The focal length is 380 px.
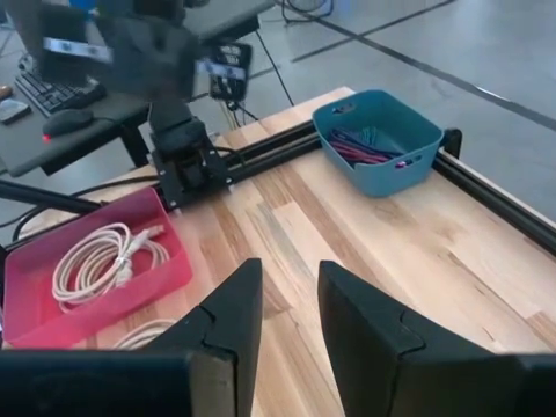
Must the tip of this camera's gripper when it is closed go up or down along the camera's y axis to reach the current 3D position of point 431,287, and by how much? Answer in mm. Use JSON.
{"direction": "down", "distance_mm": 81}

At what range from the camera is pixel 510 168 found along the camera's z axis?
1.89 meters

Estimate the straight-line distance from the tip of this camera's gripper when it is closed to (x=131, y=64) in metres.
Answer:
0.28

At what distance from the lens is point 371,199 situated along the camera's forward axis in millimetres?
623

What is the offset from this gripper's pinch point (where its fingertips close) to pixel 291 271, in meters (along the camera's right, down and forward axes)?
(0.015, 0.072, 0.437)

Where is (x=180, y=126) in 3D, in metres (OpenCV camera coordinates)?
(-0.163, -0.135, 0.618)

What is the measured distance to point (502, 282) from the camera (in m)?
0.48

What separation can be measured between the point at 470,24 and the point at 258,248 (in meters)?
3.39

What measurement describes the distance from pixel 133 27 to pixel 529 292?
511 millimetres

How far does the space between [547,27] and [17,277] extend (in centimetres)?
358.3

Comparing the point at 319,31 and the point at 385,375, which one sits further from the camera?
the point at 319,31

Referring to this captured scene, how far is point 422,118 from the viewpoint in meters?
0.63

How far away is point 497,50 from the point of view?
9.078ft

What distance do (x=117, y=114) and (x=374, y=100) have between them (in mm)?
613

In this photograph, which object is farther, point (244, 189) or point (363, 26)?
point (363, 26)

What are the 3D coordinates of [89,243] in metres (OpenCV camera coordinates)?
(-0.311, 0.058, 0.604)

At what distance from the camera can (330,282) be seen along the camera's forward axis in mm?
92

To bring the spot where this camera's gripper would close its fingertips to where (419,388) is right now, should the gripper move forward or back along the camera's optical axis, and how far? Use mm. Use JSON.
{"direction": "back", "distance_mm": 55}

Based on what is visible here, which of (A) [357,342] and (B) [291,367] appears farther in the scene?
(B) [291,367]

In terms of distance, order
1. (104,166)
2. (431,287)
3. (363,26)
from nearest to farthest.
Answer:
(431,287), (104,166), (363,26)

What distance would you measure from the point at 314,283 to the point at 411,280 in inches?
4.95

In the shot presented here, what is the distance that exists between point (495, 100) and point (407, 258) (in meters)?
2.23

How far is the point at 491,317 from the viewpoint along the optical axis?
1.471 feet

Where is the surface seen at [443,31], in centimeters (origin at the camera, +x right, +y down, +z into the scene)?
(134.4, -144.5, 317.5)

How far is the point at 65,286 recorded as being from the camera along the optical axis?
560 millimetres

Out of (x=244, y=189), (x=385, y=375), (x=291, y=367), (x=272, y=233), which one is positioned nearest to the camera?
(x=385, y=375)

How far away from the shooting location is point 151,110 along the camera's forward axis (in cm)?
61.4
